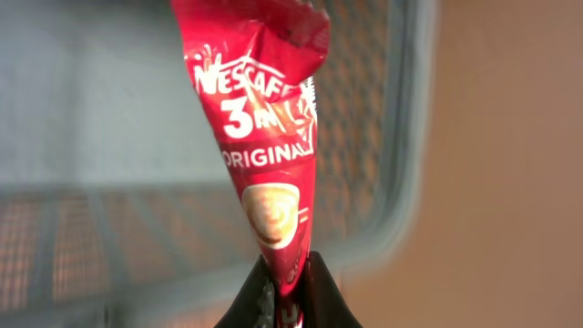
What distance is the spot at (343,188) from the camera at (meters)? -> 0.350 m
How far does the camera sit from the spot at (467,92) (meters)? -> 0.440 m
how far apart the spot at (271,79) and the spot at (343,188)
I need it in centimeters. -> 29.5 cm
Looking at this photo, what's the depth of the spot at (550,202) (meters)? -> 0.379 m
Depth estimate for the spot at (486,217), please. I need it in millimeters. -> 437 mm
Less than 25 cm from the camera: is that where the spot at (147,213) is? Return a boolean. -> false
